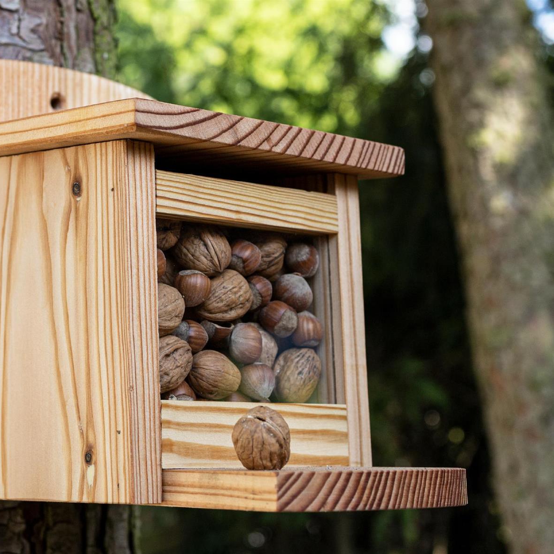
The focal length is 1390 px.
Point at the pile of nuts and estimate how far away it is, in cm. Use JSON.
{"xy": [235, 314], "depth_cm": 87.1}
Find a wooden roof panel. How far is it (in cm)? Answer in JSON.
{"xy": [174, 139], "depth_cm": 81.5}
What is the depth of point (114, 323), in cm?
80.8
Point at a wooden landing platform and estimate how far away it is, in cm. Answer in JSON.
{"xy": [315, 489], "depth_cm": 74.3}
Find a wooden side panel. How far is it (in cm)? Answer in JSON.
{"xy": [51, 327], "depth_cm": 84.1}
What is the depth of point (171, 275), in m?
0.854
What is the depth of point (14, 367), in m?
0.856
